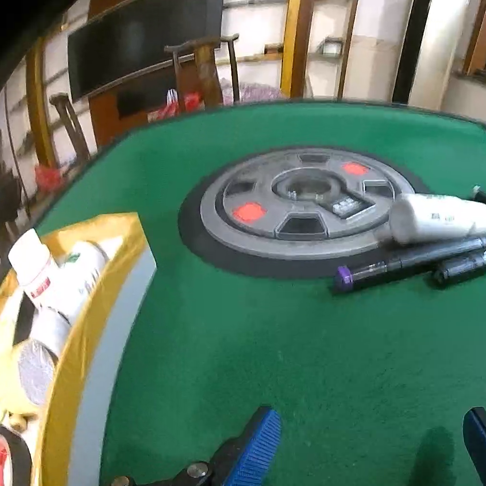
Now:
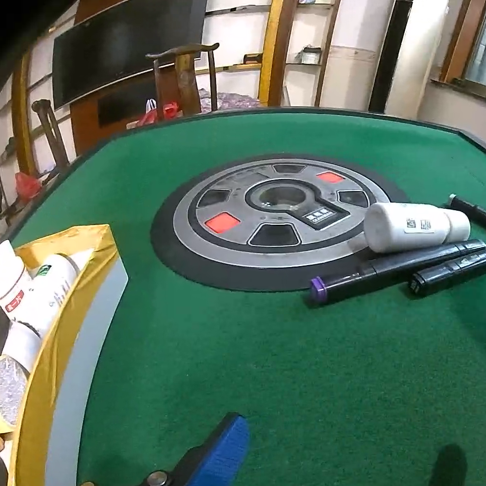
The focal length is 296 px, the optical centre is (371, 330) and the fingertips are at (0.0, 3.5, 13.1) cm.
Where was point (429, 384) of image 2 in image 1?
[446, 373]
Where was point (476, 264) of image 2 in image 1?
out of view
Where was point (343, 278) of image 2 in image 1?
[368, 267]
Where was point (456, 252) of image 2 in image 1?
[479, 245]
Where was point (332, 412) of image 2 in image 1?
[352, 397]
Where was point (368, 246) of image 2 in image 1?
[393, 237]
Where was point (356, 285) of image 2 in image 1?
[381, 274]
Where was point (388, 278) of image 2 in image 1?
[412, 268]
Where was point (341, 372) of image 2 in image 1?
[363, 360]
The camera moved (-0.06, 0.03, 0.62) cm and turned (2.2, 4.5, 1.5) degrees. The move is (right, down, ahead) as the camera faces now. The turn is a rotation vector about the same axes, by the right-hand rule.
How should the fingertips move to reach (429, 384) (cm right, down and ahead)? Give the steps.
Match in image 1: (446, 373)
Lens distortion: small
With the camera's turn undone = (446, 373) rotated by (-2.2, -4.5, -1.5) degrees = (423, 382)
Shift in x = 423 - 429 = -6 px, too small to triangulate
Depth ~ 14.8 cm
Right of the camera = (x - centre x) * depth / focal length = (429 - 371) * 14.8 / 296 = 2.9 cm
Down from the camera = (y - centre y) * depth / focal length = (384 - 330) * 14.8 / 296 = 2.7 cm
Offset = (right, down, depth) - fingertips = (2.9, 2.7, 14.8) - (0.0, 3.5, 13.1) = (2.9, -0.8, 1.7) cm
Between the fingers? no
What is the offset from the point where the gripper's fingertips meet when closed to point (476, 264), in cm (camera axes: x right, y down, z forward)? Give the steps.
Match in image 1: out of view, so can't triangulate
Depth ~ 20.3 cm
Right of the camera ~ 7.7 cm
Down from the camera ~ -4.8 cm
Offset = (right, down, depth) - fingertips = (7.7, -4.8, 20.3) - (0.0, 3.5, 13.1) = (7.7, -8.3, 7.2) cm
Between the fingers? no
